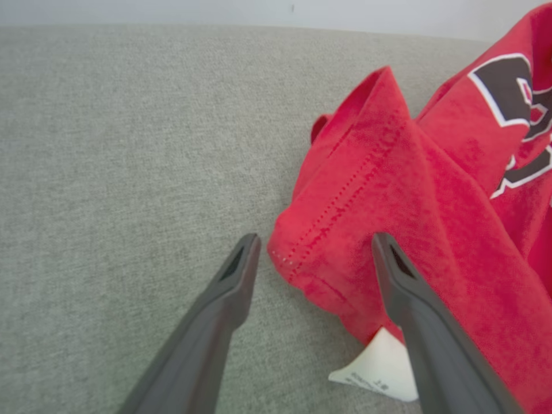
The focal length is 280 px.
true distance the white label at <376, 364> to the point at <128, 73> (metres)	0.215
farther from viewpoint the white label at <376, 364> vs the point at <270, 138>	point at <270, 138>
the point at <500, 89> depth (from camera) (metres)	0.118
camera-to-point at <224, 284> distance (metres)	0.081
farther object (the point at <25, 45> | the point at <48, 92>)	point at <25, 45>
